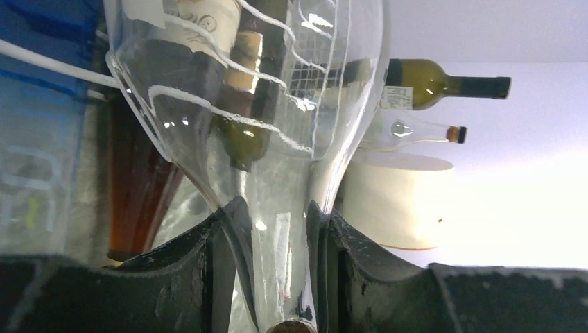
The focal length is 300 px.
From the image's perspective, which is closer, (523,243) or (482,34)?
(482,34)

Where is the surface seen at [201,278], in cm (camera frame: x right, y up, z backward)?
(-2.2, -2.7, -7.3)

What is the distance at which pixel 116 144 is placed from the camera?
0.200 meters

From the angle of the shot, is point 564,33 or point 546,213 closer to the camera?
point 564,33

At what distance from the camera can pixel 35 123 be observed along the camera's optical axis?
19.0 centimetres

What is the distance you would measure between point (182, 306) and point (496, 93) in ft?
1.505

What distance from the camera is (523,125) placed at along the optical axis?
80.6 centimetres

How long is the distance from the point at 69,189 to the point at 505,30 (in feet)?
2.887

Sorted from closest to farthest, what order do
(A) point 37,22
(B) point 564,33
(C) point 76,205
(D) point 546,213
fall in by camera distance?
1. (A) point 37,22
2. (C) point 76,205
3. (B) point 564,33
4. (D) point 546,213

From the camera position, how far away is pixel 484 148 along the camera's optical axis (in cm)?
84.5

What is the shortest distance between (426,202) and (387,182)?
0.280 feet

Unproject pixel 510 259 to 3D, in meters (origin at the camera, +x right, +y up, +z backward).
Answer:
(0.590, -0.248, -0.802)

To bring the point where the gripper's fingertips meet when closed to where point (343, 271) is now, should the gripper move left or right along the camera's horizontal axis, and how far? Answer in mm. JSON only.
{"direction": "right", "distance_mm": 18}

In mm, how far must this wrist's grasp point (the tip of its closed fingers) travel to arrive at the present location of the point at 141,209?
124

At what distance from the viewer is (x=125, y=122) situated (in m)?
0.198

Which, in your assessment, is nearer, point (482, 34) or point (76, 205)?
point (76, 205)

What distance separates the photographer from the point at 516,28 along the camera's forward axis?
2.214ft

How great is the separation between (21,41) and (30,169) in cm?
7.8

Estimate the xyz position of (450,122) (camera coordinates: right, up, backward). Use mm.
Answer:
(470, 138, -889)

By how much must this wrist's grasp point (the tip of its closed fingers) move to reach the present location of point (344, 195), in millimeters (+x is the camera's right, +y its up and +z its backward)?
(126, -45, -554)

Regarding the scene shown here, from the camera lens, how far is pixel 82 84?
20.9 centimetres

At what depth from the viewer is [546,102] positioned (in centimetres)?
78.6

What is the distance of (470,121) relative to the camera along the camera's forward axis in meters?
0.864

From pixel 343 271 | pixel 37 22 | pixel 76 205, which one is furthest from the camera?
pixel 76 205

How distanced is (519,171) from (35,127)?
0.995 meters

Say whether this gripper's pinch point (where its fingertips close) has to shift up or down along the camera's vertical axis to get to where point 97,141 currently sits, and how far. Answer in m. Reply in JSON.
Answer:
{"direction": "up", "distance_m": 0.038}

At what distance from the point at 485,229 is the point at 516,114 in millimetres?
330
